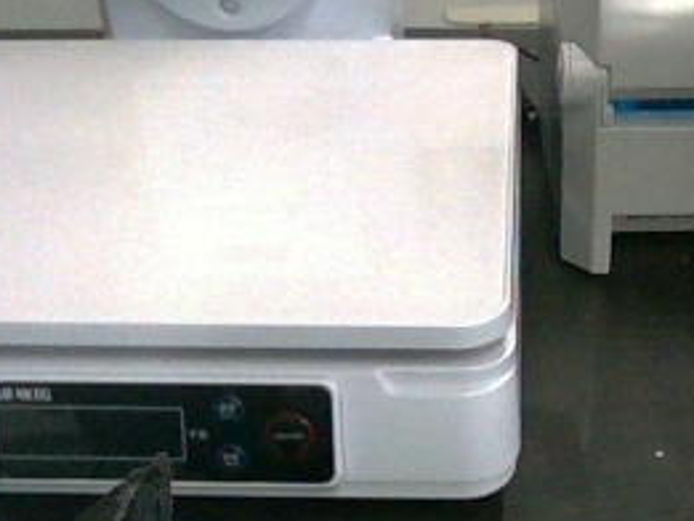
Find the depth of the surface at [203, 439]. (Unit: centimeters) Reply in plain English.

The range from the camera to the surface at [203, 439] is 37.7 cm.

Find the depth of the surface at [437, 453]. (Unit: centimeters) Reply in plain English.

The range from the camera to the surface at [437, 453] is 37.7 cm.

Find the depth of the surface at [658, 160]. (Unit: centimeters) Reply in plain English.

The range from the camera to the surface at [658, 160] is 50.0 cm.

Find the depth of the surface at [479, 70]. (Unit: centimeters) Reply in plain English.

The range from the camera to the surface at [479, 70] is 55.1 cm.

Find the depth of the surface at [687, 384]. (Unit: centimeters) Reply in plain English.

The range from the camera to the surface at [687, 384] is 45.8 cm.

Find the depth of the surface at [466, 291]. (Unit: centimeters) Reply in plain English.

The range from the camera to the surface at [466, 291] is 37.4 cm.

